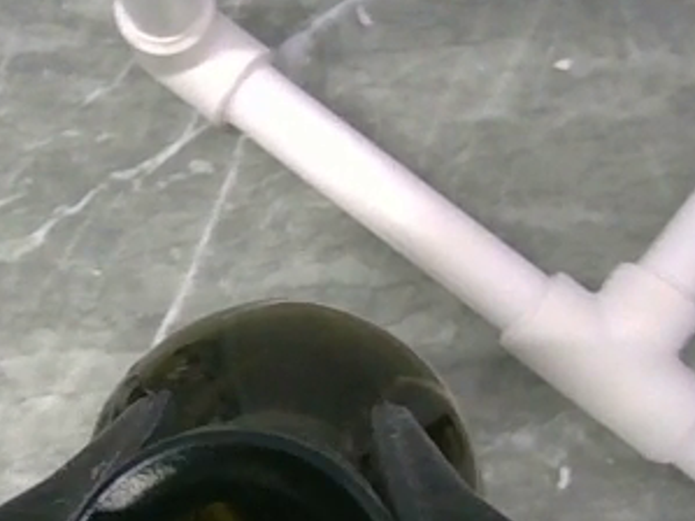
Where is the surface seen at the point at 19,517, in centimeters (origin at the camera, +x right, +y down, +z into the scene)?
(-3.2, 2.5, 9.6)

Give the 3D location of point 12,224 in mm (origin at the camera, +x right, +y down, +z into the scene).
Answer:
(-127, -13, 376)

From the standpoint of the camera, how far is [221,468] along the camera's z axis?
8.7 cm

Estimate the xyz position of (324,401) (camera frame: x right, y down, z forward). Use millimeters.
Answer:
(-4, 22, 156)

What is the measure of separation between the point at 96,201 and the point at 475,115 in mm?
146

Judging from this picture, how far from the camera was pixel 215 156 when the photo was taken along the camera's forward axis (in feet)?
1.247

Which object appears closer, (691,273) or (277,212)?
(691,273)

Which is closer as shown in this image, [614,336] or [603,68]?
[614,336]

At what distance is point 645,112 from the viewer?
38.4 centimetres

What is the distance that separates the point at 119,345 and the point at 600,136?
7.68 inches

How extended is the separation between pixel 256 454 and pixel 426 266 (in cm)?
27.0

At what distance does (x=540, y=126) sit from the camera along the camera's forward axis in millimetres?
383

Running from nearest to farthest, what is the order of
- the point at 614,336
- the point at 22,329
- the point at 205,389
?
the point at 205,389, the point at 614,336, the point at 22,329

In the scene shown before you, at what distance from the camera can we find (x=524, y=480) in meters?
0.363

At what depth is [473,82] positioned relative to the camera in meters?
0.385

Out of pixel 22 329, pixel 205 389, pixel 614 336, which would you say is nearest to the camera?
pixel 205 389

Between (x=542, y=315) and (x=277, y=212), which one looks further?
(x=277, y=212)

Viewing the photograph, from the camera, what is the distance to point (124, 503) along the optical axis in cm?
8.5

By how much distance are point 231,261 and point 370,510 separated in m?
0.291

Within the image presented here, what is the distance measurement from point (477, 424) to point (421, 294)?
2.02 inches

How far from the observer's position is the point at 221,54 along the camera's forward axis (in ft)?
1.149

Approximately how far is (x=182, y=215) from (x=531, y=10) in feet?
0.502

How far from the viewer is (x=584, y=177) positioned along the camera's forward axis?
14.96 inches
